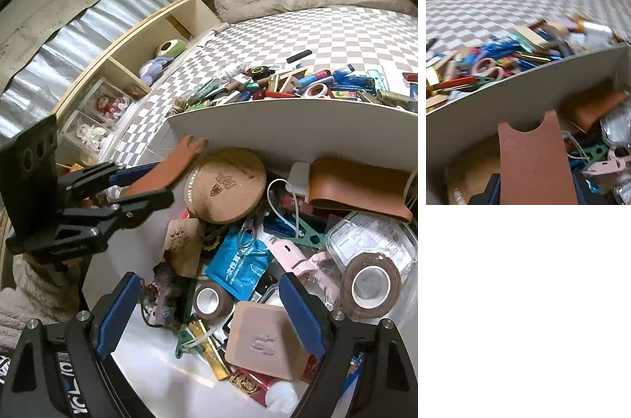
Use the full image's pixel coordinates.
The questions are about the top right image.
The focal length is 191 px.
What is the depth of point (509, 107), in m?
0.193
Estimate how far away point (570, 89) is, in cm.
23.7
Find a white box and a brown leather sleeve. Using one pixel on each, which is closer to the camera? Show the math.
White box: at (506, 100), depth ~ 18.1 cm
Brown leather sleeve: at (535, 196), depth ~ 9.6 cm
Comparison: 9.6 < 18.1
Answer: brown leather sleeve
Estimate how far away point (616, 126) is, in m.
0.250
